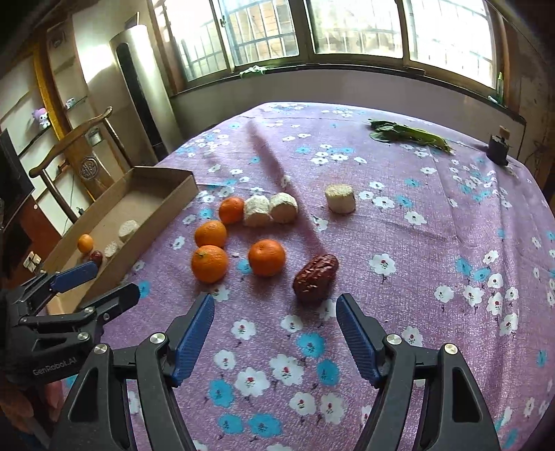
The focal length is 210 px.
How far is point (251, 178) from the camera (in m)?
0.316
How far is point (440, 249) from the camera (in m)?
0.174
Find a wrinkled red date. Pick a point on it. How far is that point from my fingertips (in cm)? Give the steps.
Where the fingertips would meet: at (276, 298), depth ~ 12.9 cm
Wrinkled red date: at (311, 282), depth ~ 15.8 cm
Ahead = object depth - fingertip depth = 15.8 - 12.9 = 2.9 cm
Right of the fingertips ~ 2.7 cm
Down from the fingertips ~ -0.4 cm
Straight-line distance = sqrt(ahead**2 + right**2 + down**2) = sqrt(2.9**2 + 2.7**2 + (-0.4)**2) = 4.0 cm
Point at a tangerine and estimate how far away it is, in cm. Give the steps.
Position in the image: (266, 254)
Opposite edges: (259, 240), (274, 274)
Size in pixels = sqrt((274 - 259)**2 + (274 - 240)**2) = 37 px
True size ~ 3.3 cm
Distance = focal length * true size / size in pixels = 210 * 3.3 / 37 = 18.7 cm
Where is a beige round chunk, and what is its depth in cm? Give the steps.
Position in the image: (284, 209)
Opposite edges: (283, 192), (283, 223)
Size in pixels = 223 - 192 = 31 px
True size ~ 3.3 cm
Distance = focal length * true size / size in pixels = 210 * 3.3 / 31 = 22.4 cm
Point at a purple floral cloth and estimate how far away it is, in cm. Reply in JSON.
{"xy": [444, 251], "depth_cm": 17.1}
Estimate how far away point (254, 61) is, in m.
1.193
